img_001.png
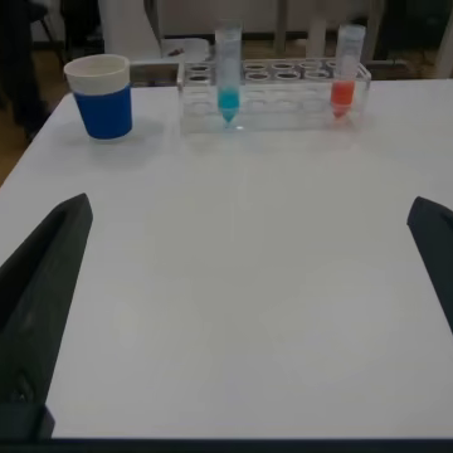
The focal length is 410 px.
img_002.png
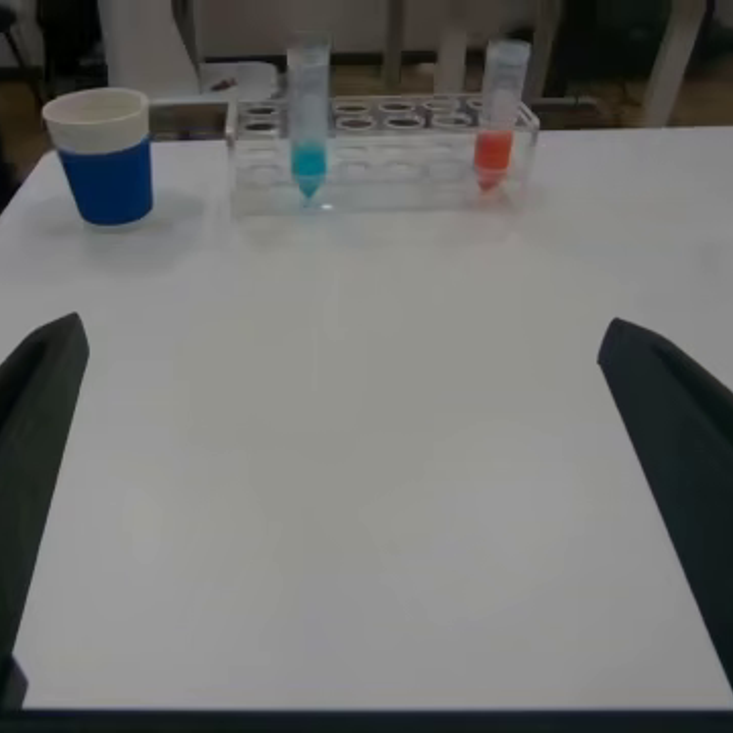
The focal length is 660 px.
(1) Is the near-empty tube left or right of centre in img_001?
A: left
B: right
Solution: B: right
